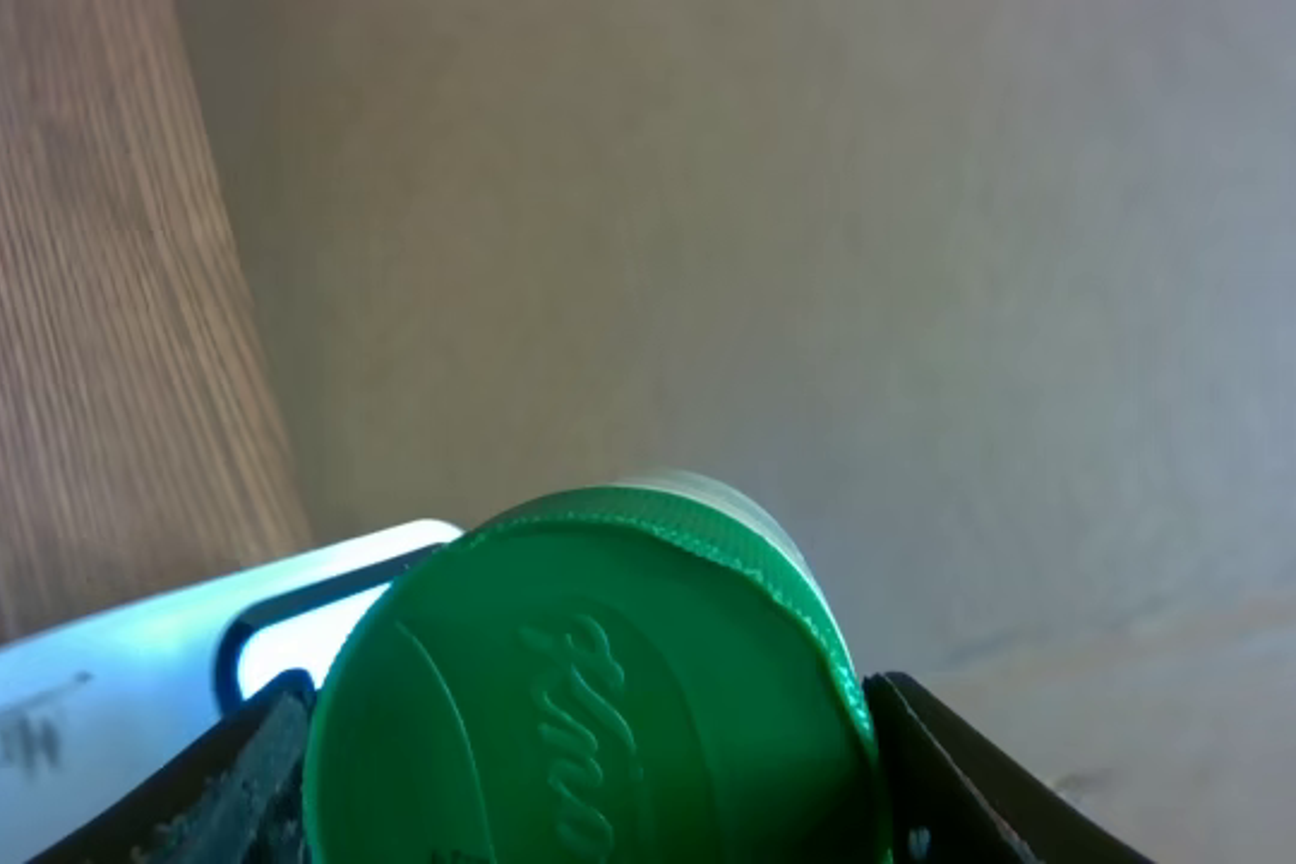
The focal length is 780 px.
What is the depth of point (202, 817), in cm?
6.1
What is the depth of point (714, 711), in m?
0.08
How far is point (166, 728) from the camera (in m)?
0.15
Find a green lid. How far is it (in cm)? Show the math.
Location: (594, 697)
Edges: (331, 670), (849, 667)
Apparent size = √((849 - 331)² + (670 - 667)²) = 518 px
Physical size ≈ 5.2 cm
Distance from the camera = focal length · physical size / apparent size = 780 · 5.2 / 518 = 7.8 cm
